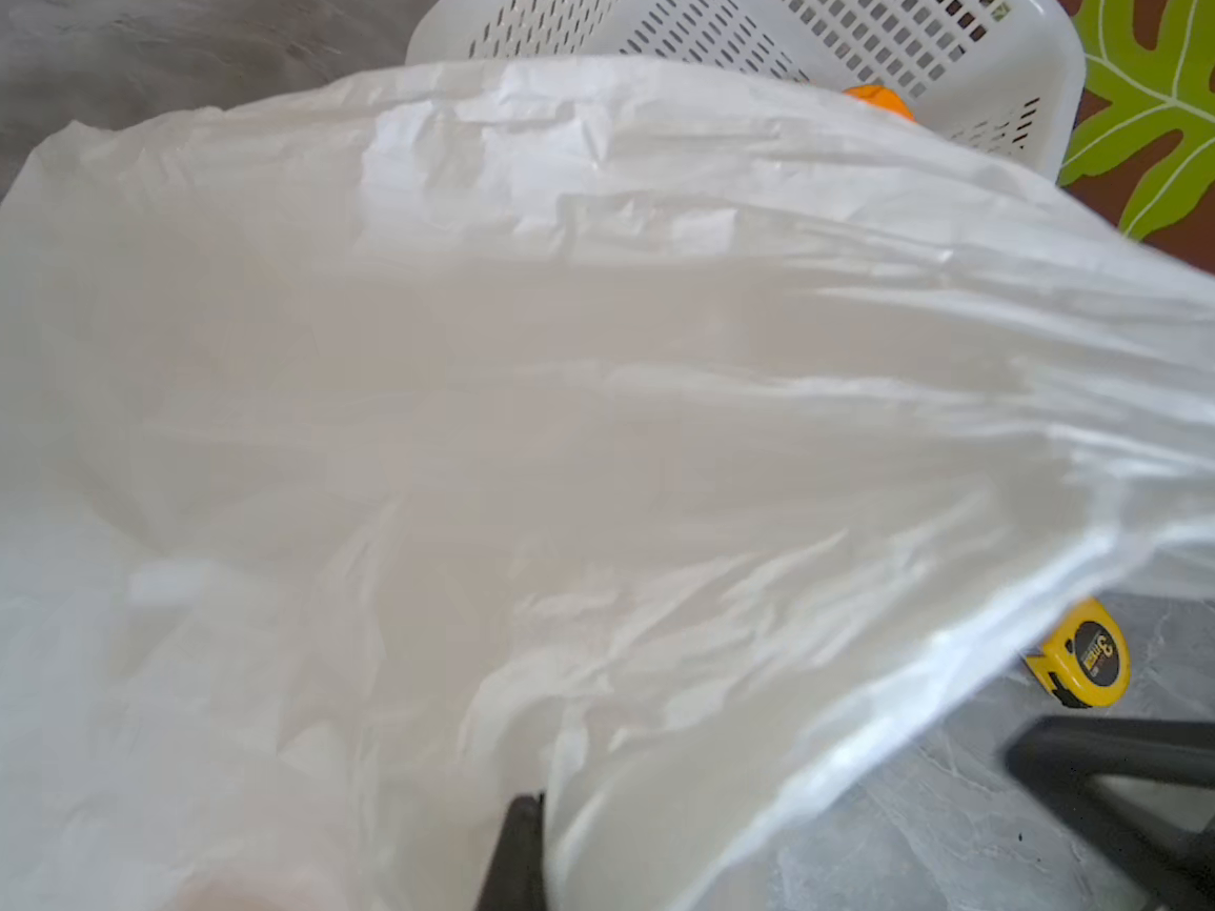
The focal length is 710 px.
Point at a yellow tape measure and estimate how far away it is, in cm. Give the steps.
Location: (1076, 666)
Opposite edges: (1054, 695), (1120, 629)
Size in the image = √((1120 - 1054)² + (695 - 629)²) = 93 px
Physical size ≈ 5.8 cm
Distance from the camera = focal length × physical size / size in the image = 710 × 5.8 / 93 = 44.3 cm
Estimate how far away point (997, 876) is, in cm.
38.4
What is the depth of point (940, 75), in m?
0.447
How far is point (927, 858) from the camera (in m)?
0.371
